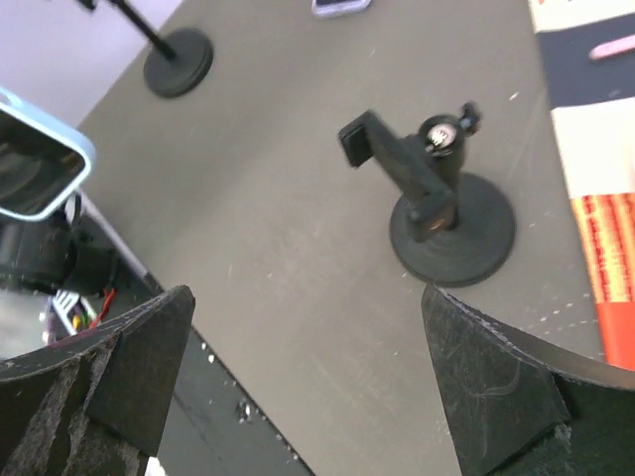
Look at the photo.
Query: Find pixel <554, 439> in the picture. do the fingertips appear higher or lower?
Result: higher
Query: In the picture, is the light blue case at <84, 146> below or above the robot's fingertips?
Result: above
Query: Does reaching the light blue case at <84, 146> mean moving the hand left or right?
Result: left
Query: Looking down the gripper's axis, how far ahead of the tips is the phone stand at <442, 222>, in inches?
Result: 2.2 in
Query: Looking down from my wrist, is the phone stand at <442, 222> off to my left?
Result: no
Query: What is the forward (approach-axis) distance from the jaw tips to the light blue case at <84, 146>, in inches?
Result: 3.3 in
